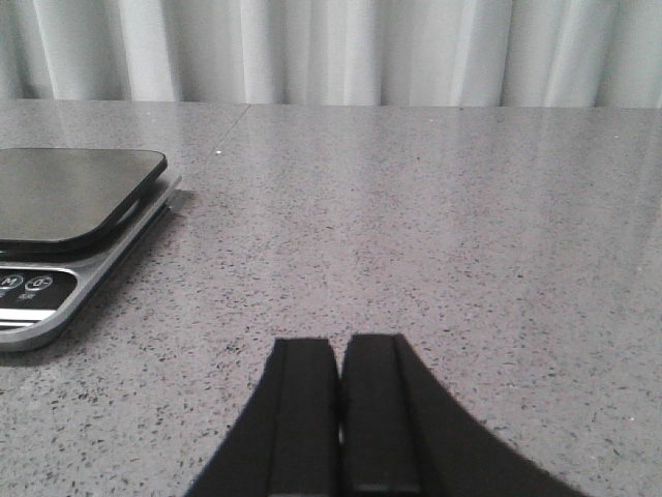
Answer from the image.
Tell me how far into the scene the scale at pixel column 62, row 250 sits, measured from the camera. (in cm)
The scale at pixel column 62, row 250 appears at a camera distance of 26.3 centimeters.

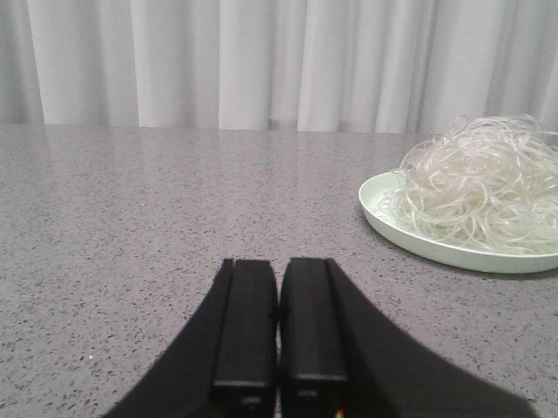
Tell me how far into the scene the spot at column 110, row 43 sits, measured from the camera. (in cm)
The spot at column 110, row 43 appears at a camera distance of 69.0 centimeters.

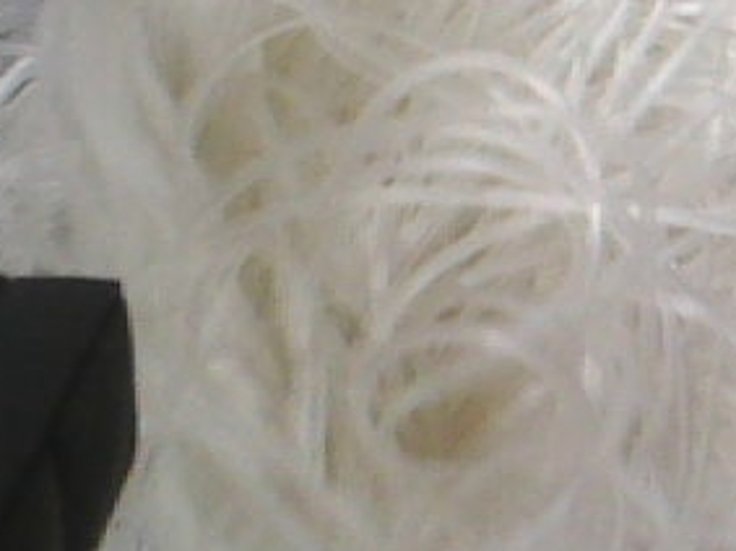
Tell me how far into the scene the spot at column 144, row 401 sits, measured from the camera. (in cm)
The spot at column 144, row 401 appears at a camera distance of 15.8 centimeters.

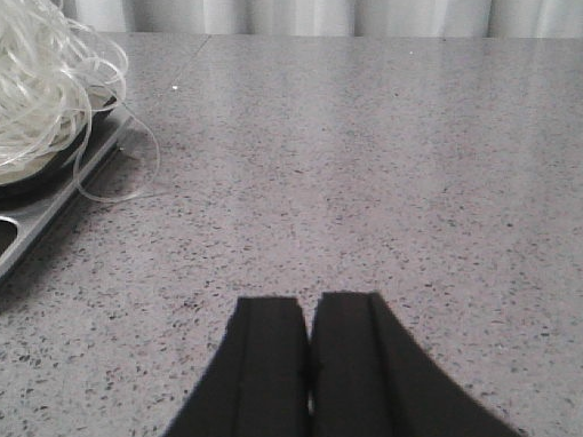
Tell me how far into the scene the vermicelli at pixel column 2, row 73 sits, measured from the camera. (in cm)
The vermicelli at pixel column 2, row 73 appears at a camera distance of 27.6 centimeters.

